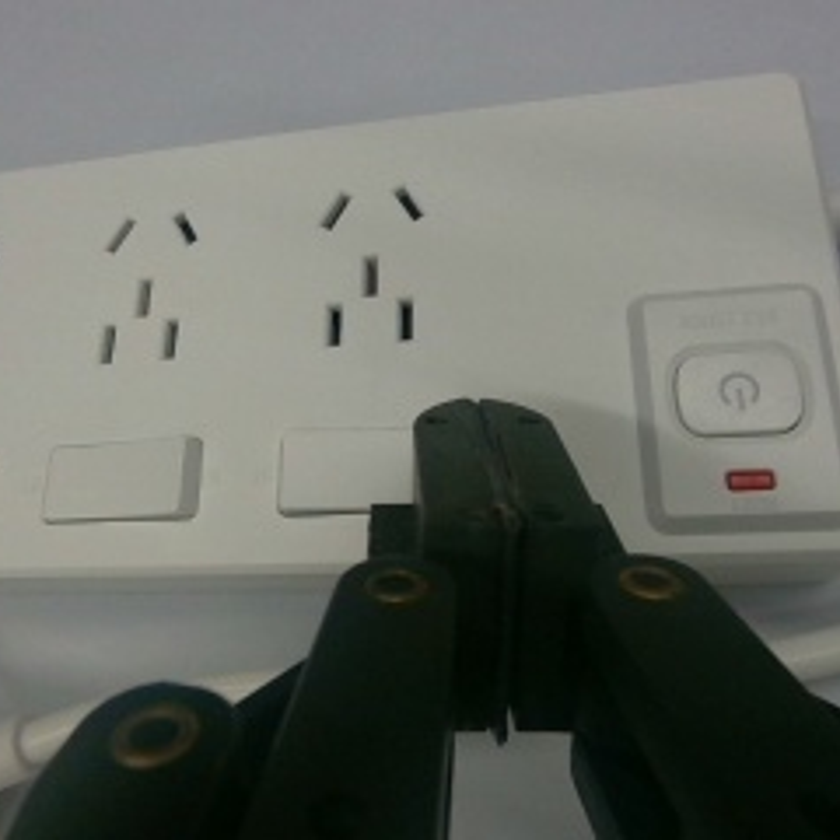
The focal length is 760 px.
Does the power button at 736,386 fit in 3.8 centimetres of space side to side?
yes
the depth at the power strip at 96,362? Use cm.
Close to 14.0 centimetres.
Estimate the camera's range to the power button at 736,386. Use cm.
About 11.4 centimetres from the camera.
